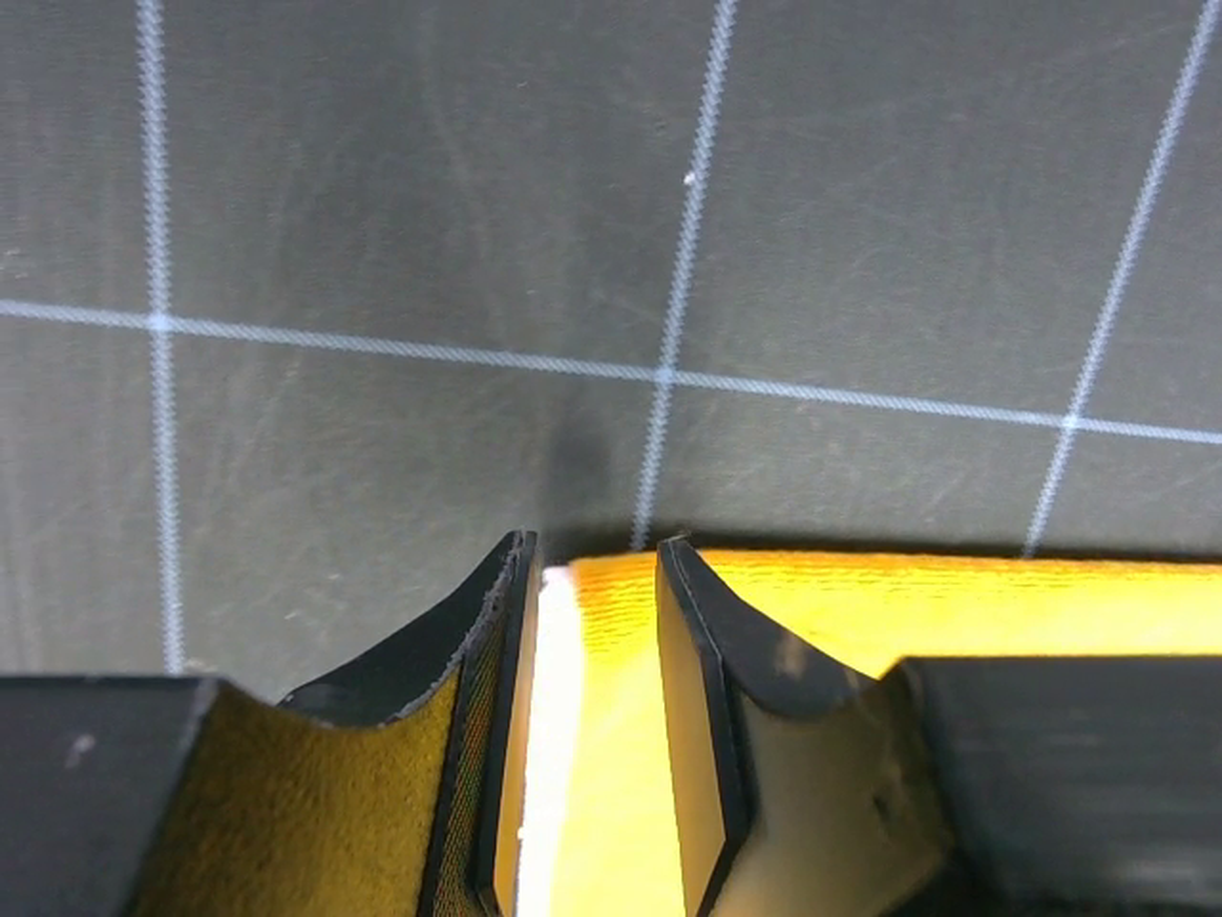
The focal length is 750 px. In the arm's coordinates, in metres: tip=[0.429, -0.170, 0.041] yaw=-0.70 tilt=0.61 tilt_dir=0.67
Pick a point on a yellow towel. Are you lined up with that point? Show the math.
Yellow towel: pixel (875, 610)
Going straight down, the gripper lands at: (581, 510)
Offset right in the picture: about 0.070 m
Offset up in the picture: about -0.025 m
Picture right, in the arm's axes = (cos(yaw), sin(yaw)) = (cos(-0.70), sin(-0.70)) = (0.765, -0.644)
Picture up, in the arm's axes = (-sin(yaw), cos(yaw)) = (0.644, 0.765)
Move = offset right * picture right + offset up * picture up = 0.070 * (0.765, -0.644) + (-0.025) * (0.644, 0.765) = (0.037, -0.064) m
Target = tip + move = (0.429, -0.170) + (0.037, -0.064) = (0.466, -0.234) m
Length of the move = sqrt(0.037^2 + (-0.064)^2) = 0.074 m
Lined up (within 0.02 m)? 0.074 >= 0.02, so no
